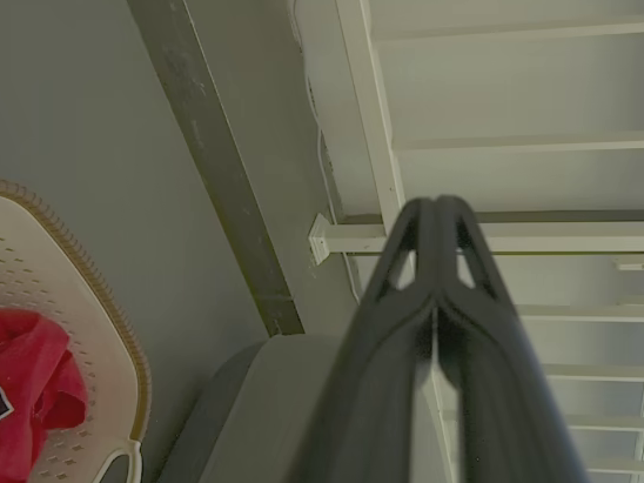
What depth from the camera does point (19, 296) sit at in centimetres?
49.8

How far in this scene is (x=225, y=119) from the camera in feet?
2.629

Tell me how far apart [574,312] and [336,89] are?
0.643 m

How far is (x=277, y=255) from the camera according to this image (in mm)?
963

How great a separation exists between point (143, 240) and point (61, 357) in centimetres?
28.6

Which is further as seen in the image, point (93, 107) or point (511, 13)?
point (511, 13)

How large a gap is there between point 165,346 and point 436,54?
2.193 feet

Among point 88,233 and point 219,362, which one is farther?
point 219,362

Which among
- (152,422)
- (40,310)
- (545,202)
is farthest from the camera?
(545,202)

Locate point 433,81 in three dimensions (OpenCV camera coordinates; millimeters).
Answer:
(211, -307, 1050)

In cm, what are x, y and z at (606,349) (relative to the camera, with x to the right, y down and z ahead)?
(61.3, 23.7, 117.6)

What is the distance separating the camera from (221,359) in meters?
0.939

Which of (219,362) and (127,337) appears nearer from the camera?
(127,337)

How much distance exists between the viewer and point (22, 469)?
474mm

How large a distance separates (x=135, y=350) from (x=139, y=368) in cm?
1.8

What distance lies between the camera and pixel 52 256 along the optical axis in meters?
0.470

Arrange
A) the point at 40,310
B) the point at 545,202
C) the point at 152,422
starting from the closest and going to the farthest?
the point at 40,310 → the point at 152,422 → the point at 545,202

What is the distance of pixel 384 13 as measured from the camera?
0.990 metres

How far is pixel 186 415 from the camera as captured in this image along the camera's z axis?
85.0 cm

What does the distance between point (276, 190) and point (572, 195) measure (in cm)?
57.0

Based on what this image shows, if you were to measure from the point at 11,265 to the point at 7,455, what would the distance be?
5.49 inches

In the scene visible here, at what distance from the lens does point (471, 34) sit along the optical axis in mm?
759

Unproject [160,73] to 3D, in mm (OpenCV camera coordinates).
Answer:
(-212, -224, 771)
